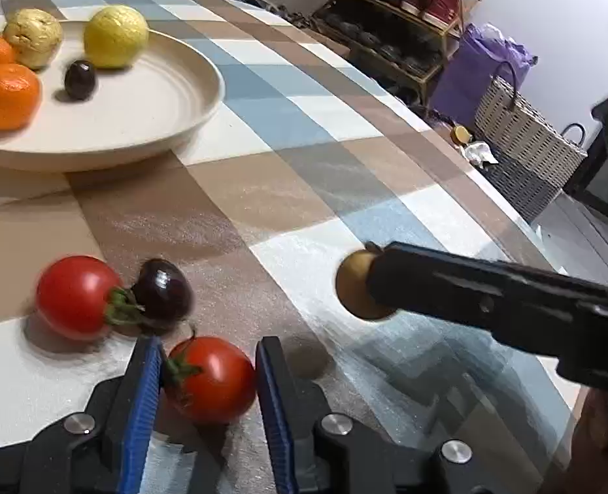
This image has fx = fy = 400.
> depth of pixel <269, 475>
Pixel <269, 475> sits about 122 mm away.
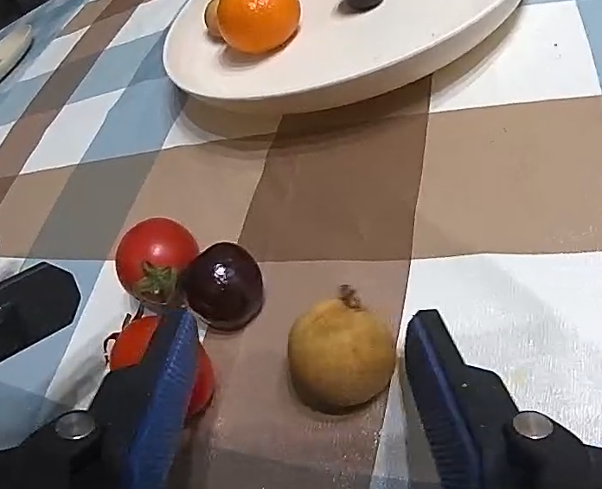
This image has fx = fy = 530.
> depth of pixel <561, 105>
Pixel <561, 105> sits about 165 mm away.
